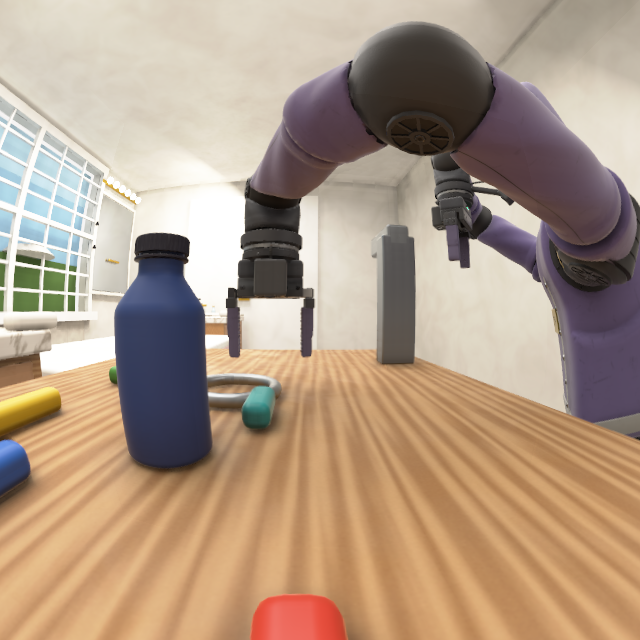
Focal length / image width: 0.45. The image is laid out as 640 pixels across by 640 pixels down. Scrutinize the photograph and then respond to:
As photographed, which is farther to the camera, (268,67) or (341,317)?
(341,317)

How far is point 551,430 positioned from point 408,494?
0.139 meters

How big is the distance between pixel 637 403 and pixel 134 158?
430.3 centimetres

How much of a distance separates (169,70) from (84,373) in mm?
2535

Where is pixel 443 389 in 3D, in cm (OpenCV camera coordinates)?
(14.2, 8.0, 30.6)

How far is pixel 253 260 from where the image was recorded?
0.946ft

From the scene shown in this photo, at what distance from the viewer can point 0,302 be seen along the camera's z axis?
1494mm

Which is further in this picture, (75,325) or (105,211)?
(105,211)

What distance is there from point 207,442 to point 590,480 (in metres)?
0.220

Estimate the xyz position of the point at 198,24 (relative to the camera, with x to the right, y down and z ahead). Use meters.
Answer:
(-0.817, -1.987, 1.085)

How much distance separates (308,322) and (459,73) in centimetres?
26.4

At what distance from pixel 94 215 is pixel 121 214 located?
2.049 feet

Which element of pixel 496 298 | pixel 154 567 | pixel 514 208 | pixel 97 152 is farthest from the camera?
pixel 97 152

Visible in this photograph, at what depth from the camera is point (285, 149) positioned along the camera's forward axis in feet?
0.607

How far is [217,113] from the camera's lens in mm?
2204

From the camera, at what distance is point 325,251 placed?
3.972 m

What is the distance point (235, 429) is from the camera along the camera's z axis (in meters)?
0.198

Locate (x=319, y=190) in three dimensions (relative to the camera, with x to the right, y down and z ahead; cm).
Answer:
(-0.7, -189.0, 394.2)

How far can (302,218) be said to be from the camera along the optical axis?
12.748 feet

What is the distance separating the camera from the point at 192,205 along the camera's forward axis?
12.317 feet

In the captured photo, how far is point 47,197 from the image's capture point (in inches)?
77.33

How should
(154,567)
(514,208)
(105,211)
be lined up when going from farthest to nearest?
(105,211) > (514,208) > (154,567)

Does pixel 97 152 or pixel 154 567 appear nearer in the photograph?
pixel 154 567
